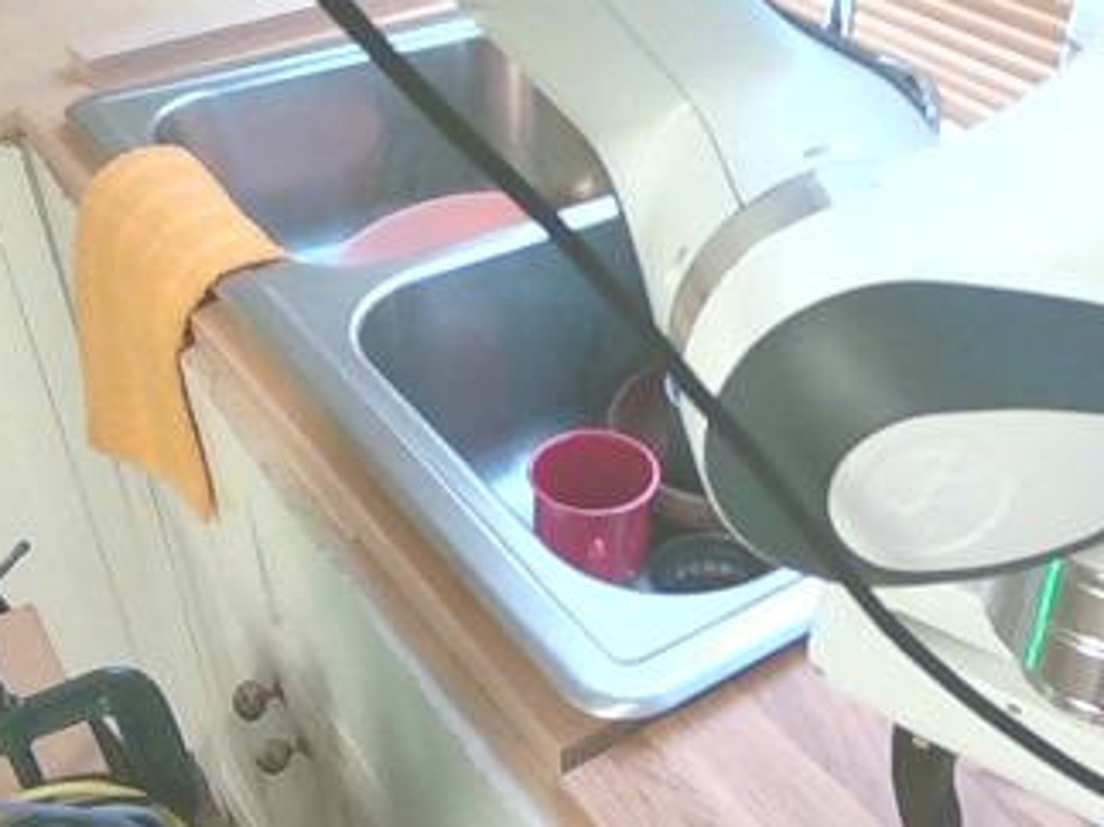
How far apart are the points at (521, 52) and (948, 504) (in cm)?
16.4
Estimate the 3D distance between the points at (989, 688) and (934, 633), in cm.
2.4
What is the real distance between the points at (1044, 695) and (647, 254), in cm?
18.8
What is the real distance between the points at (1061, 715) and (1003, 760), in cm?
3.4
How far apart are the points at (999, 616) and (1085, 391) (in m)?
0.123
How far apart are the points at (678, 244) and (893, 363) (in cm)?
8.6
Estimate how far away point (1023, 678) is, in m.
0.425
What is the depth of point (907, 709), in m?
0.461
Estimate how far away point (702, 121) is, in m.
0.370
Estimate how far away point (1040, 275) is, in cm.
29.2
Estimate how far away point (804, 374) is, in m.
0.288
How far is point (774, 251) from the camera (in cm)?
30.7
